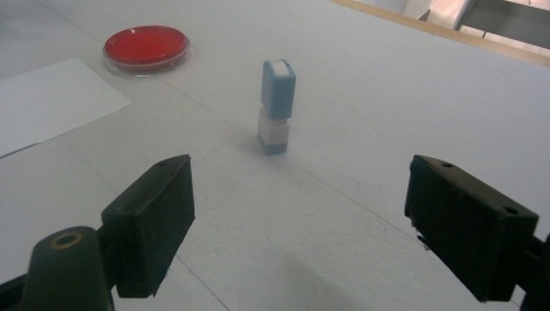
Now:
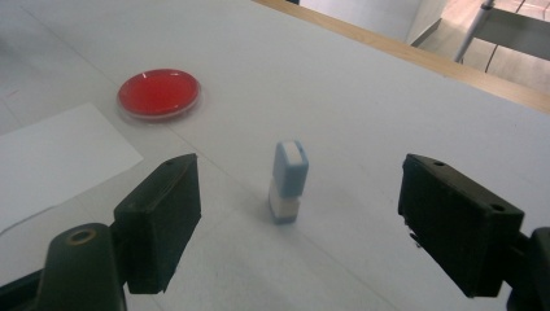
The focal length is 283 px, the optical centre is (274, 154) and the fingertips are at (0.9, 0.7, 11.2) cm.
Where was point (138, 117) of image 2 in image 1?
[124, 65]
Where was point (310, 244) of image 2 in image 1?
[301, 171]
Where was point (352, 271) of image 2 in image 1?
[343, 193]
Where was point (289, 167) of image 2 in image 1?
[276, 79]
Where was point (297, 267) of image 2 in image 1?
[288, 190]
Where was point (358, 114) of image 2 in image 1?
[349, 65]
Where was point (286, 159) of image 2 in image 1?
[273, 71]
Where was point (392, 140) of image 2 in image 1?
[383, 86]
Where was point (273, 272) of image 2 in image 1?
[263, 195]
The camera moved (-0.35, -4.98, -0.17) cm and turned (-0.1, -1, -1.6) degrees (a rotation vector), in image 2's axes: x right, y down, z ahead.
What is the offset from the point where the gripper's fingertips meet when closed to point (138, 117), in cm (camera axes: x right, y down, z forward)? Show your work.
Same point in image 1: (124, 65)
Lens distortion: small
With the camera's turn undone = (124, 65) rotated by (0.1, 1, 1.6) degrees = (133, 61)
Shift in y = 61 - 117 = -56 px
Pixels from centre = 61 - 154 = -93 px
Depth = (focal length · move down - pixels from centre · move ahead) / shift = (283 · (-4.98) - (-93) · (-0.17)) / (-56) = (-1409.34 - 15.81) / (-56) = -1425.15 / (-56) = 25.4 cm
Right of the camera ≈ -12.4 cm
Down from the camera ≈ -3.4 cm
Offset = (right, down, depth) - fingertips = (-12.4, -3.4, 25.4) - (0.9, 0.7, 11.2) = (-13.3, -4.1, 14.2) cm
Between the fingers? no
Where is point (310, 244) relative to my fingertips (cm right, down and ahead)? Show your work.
Same point in image 1: (301, 171)
Lens distortion: small
With the camera's turn undone = (301, 171) rotated by (0.1, 1, 1.6) degrees = (306, 171)
Shift in y = 171 - 244 = -73 px
Pixels from centre = 171 - 154 = 17 px
Depth = (focal length · move down - pixels from centre · move ahead) / shift = (283 · (-4.98) - 17 · (-0.17)) / (-73) = (-1409.34 - (-2.89)) / (-73) = -1406.45 / (-73) = 19.3 cm
Right of the camera = (x - centre x) · depth / focal length = (310 - 274) · 19.3 / 283 = 2.5 cm
Down from the camera = (y - centre y) · depth / focal length = (244 - 154) · 19.3 / 283 = 6.1 cm
Offset = (right, down, depth) - fingertips = (2.5, 6.1, 19.3) - (0.9, 0.7, 11.2) = (1.6, 5.4, 8.1) cm
Between the fingers? no
